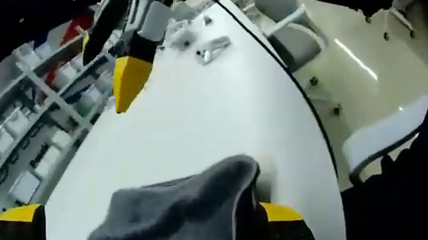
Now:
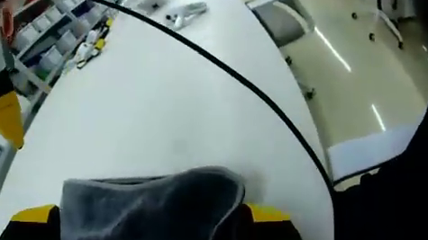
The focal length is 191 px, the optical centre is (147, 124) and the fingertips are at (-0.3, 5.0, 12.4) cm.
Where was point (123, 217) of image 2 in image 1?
[167, 208]
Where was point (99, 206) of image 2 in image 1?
[147, 204]
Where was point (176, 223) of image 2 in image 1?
[210, 205]
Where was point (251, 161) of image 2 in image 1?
[272, 161]
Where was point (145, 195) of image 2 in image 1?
[185, 188]
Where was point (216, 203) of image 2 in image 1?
[241, 183]
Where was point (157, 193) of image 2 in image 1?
[194, 185]
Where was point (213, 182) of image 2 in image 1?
[238, 166]
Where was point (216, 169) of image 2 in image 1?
[240, 156]
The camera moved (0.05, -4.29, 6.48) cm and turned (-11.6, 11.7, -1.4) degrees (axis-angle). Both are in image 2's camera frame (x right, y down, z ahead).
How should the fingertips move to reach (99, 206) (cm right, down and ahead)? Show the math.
In image 1: (147, 204)
Lens distortion: significant, but it mostly cancels in the depth
With the camera's turn undone = (147, 204) rotated by (11.6, -11.7, 1.4) degrees = (107, 162)
Parallax in y = 162 − 206 = -44 px
Pixels from centre = 162 − 124 = 38 px
Depth = (focal length × move down − pixels from centre × move ahead) / parallax = (191 × (-4.29) − 38 × 6.48) / (-44) = (-819.39 − 246.24) / (-44) = -1065.63 / (-44) = 24.2 cm
Right of the camera ≈ -6.6 cm
Down from the camera ≈ 11.4 cm
Offset = (right, down, depth) − fingertips = (-6.6, 11.4, 24.2) − (-0.3, 5.0, 12.4) = (-6.3, 6.4, 11.8) cm
Between the fingers? no
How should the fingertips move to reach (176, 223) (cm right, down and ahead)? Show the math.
In image 1: (210, 205)
Lens distortion: significant, but it mostly cancels in the depth
With the camera's turn undone = (210, 205) rotated by (11.6, -11.7, 1.4) degrees = (165, 161)
Parallax in y = 161 − 223 = -62 px
Pixels from centre = 161 − 124 = 37 px
Depth = (focal length × move down − pixels from centre × move ahead) / parallax = (191 × (-4.29) − 37 × 6.48) / (-62) = (-819.39 − 239.76) / (-62) = -1059.15 / (-62) = 17.1 cm
Right of the camera ≈ 2.9 cm
Down from the camera ≈ 9.9 cm
Offset = (right, down, depth) − fingertips = (2.9, 9.9, 17.1) − (-0.3, 5.0, 12.4) = (3.2, 4.9, 4.7) cm
Between the fingers? no
